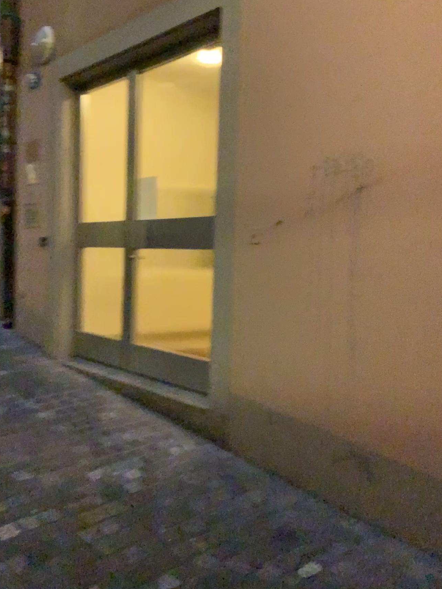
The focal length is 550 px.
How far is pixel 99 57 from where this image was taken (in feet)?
13.1

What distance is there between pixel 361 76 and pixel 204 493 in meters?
1.98

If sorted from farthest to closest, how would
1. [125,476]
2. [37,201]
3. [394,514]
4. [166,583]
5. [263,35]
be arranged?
[37,201], [263,35], [125,476], [394,514], [166,583]

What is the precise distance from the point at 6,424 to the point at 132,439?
716mm

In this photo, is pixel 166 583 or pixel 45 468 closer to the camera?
pixel 166 583

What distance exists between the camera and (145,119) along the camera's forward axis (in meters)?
3.86

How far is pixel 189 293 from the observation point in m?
3.53

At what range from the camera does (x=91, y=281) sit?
468 cm

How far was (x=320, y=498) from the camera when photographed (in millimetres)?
2527

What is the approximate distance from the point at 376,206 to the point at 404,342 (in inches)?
22.9

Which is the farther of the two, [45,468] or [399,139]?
[45,468]

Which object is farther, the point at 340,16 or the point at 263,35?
the point at 263,35

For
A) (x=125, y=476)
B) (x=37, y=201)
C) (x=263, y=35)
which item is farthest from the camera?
(x=37, y=201)

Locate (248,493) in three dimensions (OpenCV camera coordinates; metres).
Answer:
(0.12, 0.91, 2.53)

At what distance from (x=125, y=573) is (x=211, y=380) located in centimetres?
116

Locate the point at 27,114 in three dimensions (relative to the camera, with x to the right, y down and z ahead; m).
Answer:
(-1.54, -1.43, 4.30)

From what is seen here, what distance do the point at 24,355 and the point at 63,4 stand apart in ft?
9.08

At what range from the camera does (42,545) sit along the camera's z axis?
2.02 metres

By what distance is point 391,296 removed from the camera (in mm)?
2294

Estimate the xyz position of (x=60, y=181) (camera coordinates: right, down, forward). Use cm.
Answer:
(-128, -90, 432)

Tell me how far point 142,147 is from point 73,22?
3.89 ft

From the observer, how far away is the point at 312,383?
8.46ft

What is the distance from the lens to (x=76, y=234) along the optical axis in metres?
4.45
